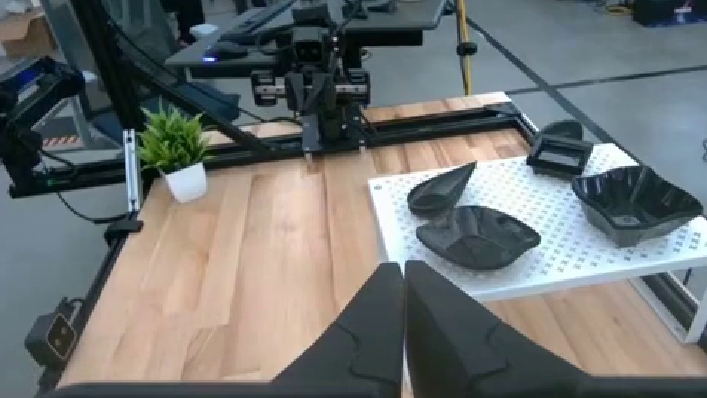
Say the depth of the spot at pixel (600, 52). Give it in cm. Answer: 346.9 cm
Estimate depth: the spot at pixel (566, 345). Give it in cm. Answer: 52.6 cm
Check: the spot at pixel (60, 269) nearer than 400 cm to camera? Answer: yes
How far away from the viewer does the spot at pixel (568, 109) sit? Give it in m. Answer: 2.794 m
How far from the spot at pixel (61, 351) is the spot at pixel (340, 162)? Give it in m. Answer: 0.529 m
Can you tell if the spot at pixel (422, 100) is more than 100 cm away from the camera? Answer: yes
